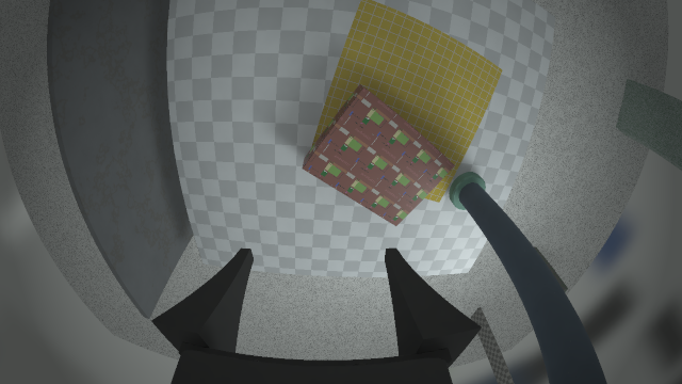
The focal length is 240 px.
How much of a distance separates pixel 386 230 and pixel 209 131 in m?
0.435

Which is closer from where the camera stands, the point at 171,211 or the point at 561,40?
the point at 171,211

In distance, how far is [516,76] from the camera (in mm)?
376

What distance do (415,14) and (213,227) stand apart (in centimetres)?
61.0

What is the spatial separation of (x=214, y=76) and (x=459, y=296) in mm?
2664

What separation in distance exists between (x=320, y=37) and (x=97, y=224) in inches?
20.04

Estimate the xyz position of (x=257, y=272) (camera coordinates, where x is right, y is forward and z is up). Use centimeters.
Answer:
(-66.5, 179.0, -64.0)

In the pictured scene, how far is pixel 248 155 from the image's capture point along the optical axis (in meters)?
0.440

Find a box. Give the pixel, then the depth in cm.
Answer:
(376,158), 40.6 cm

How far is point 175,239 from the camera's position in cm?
57.2

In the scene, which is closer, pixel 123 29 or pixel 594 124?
pixel 123 29

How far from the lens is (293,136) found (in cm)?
42.8

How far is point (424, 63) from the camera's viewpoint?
0.370 m

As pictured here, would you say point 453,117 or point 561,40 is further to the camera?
point 561,40

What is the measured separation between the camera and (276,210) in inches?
19.98

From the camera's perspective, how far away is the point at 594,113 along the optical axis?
3.958ft

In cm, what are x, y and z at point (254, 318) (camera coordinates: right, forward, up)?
(-88.9, 215.9, -129.2)

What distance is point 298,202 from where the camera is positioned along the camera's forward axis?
50.0 cm
